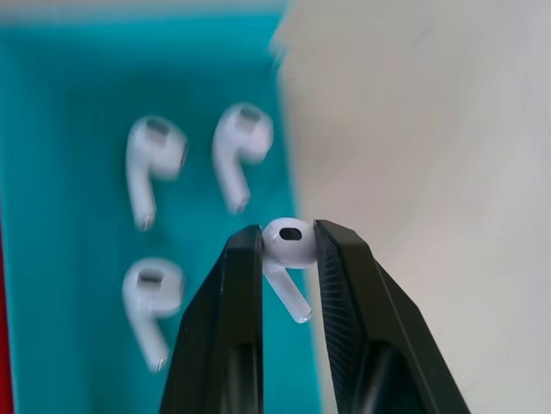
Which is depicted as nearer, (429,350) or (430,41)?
(429,350)

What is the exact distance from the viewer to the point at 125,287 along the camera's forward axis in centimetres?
14.5

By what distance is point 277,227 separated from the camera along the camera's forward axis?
0.099 m

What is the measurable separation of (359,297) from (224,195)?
0.102 meters

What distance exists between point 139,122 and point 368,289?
0.427 ft

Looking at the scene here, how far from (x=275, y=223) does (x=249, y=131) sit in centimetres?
6.6

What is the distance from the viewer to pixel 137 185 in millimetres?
149

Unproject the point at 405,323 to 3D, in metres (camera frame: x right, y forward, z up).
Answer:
(0.025, 0.063, -0.022)

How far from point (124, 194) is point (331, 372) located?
0.393 feet

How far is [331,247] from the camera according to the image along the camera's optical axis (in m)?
0.079

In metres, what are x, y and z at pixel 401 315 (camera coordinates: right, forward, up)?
(0.024, 0.063, -0.020)

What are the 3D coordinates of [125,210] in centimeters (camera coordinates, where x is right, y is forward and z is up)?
(-6.6, 15.4, -0.2)

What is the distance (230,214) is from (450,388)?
114 mm

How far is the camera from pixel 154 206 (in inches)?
6.04

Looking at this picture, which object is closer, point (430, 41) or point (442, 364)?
point (442, 364)

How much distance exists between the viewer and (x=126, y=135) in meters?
0.156

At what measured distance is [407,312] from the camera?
6.4cm

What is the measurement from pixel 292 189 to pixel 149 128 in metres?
0.070

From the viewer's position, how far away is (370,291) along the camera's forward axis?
66 millimetres

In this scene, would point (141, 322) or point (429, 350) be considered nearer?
point (429, 350)

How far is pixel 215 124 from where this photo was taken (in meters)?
0.159
